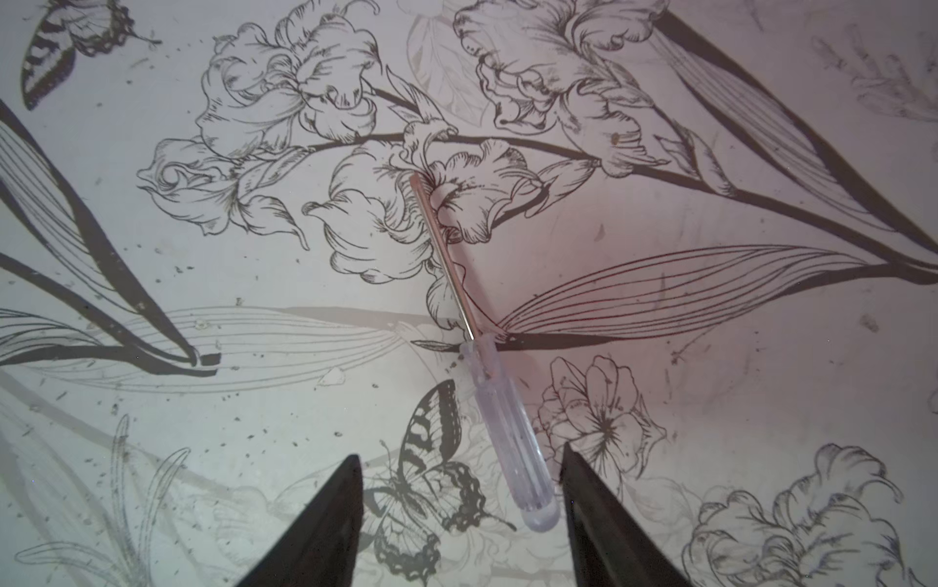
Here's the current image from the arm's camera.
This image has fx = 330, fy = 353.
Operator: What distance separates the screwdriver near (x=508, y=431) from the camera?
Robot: 136mm.
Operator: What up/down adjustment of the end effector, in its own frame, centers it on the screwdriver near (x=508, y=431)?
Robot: Down by 24mm.
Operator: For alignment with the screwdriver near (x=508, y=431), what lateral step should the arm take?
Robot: Right by 21mm.
